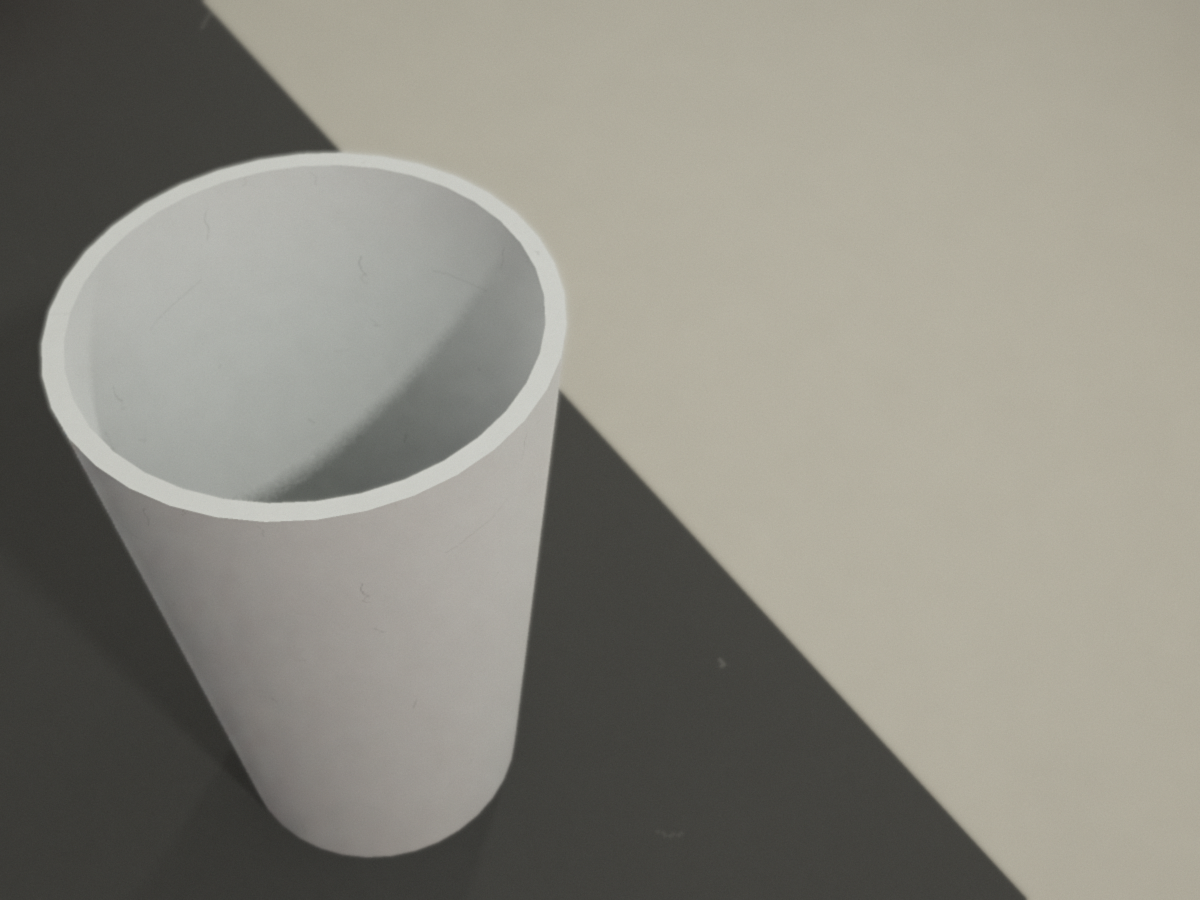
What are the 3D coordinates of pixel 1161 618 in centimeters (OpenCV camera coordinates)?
(39.3, 11.8, 113.2)

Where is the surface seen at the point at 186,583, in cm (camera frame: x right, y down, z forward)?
(-5.7, 1.8, 22.3)

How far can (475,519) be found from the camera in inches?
8.68

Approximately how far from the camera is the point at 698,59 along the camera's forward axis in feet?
5.102

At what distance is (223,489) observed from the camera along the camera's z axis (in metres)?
0.279

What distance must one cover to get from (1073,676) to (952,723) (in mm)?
95

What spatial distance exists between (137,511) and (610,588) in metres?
0.140

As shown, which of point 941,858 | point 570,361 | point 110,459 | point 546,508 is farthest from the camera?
point 570,361

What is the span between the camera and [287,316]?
0.267m

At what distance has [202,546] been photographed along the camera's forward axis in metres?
0.211

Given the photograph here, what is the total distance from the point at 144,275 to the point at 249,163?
0.024 m

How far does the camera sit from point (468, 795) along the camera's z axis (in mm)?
291

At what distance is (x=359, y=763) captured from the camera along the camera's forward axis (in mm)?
263

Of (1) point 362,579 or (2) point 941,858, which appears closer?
(1) point 362,579

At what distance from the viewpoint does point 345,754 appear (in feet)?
0.852

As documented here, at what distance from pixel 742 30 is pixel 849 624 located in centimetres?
70.5

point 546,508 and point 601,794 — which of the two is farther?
point 546,508

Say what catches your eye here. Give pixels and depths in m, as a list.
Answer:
- cup (317,396): 0.280 m
